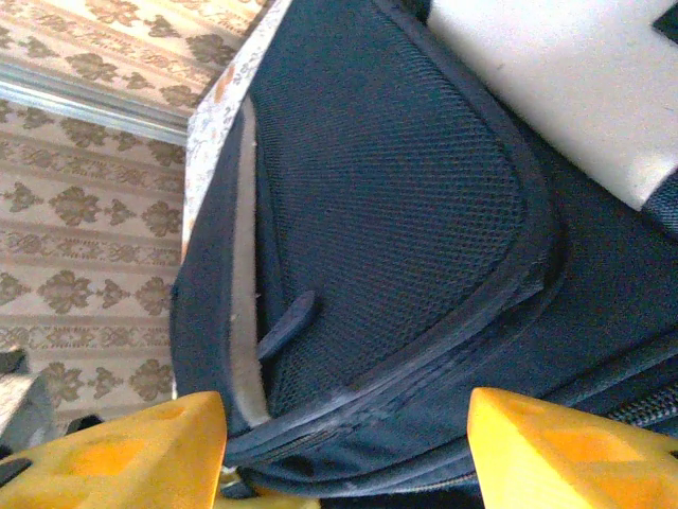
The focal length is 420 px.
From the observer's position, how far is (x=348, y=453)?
5.50 inches

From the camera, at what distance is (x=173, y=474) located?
67 millimetres

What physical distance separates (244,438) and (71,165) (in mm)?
711

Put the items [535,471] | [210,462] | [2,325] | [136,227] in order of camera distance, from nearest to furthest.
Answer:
1. [535,471]
2. [210,462]
3. [2,325]
4. [136,227]

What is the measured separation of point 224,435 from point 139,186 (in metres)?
0.752

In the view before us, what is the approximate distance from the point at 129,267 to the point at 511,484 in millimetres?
748

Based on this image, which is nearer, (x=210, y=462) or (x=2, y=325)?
(x=210, y=462)

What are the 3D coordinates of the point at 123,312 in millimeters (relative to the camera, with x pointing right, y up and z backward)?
(-365, -97, -686)

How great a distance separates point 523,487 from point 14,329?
735mm

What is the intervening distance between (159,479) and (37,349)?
0.697 meters

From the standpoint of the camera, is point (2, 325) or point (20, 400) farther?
point (2, 325)

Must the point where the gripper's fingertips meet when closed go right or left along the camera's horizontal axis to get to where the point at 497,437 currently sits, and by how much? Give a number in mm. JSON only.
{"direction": "right", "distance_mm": 28}

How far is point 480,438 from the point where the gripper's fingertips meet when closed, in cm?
2.9

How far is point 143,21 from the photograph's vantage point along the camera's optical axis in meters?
0.565

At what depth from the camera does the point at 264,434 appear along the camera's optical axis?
145 millimetres

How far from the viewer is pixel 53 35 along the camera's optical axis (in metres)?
0.584

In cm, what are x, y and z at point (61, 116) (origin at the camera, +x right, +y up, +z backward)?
(-47.2, 23.2, -68.9)

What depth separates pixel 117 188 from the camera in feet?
2.363

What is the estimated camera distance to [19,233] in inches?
24.46

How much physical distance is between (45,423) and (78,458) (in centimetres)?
9.4

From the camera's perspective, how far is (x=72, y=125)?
2.285 feet

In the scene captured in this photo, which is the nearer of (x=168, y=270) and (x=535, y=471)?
(x=535, y=471)

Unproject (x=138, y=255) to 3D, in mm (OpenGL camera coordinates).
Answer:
(-357, -2, -720)

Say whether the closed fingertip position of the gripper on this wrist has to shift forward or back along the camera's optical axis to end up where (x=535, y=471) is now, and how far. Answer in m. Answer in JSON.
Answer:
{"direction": "back", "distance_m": 0.030}

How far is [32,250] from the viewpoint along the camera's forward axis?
0.627 metres

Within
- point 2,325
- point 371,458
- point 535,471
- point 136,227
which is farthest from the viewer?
point 136,227

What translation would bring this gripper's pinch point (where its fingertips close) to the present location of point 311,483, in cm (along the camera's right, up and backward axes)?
(-1.2, -4.6, -5.3)
